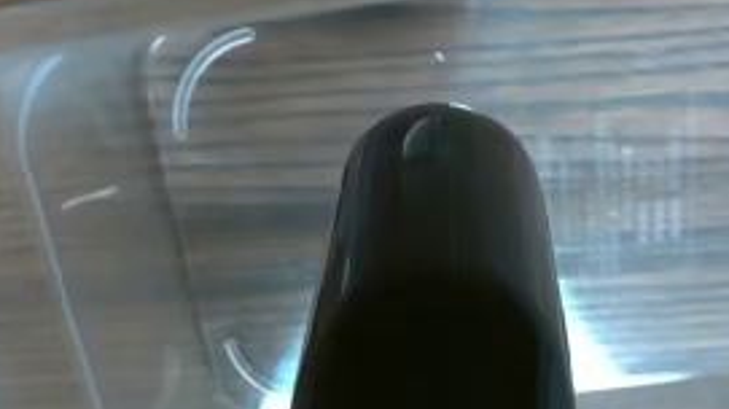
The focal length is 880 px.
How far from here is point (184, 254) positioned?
0.23m

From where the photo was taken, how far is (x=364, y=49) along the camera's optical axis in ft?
0.69

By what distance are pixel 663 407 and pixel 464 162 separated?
13.2cm

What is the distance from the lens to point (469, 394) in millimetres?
92

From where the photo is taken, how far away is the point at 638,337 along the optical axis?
0.23 metres

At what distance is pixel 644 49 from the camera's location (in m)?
0.21

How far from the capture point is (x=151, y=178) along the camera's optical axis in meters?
0.22

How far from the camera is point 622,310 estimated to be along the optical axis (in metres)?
0.23

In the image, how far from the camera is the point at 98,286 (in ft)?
0.75

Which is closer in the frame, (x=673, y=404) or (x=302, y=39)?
(x=302, y=39)

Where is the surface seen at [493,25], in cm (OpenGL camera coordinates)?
(3.0, 4.1, -20.8)

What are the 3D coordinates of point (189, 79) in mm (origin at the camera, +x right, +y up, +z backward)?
(-41, 29, -212)

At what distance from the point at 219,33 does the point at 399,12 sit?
4.2 cm

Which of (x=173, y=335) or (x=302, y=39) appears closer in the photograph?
(x=302, y=39)

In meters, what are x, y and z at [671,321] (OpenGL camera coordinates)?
(0.083, -0.032, -0.231)

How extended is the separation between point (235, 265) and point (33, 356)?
0.200 feet

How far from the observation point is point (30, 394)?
238 mm

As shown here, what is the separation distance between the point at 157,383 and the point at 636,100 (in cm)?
14.5

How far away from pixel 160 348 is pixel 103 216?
0.04 m

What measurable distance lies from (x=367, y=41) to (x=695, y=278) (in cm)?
10.5
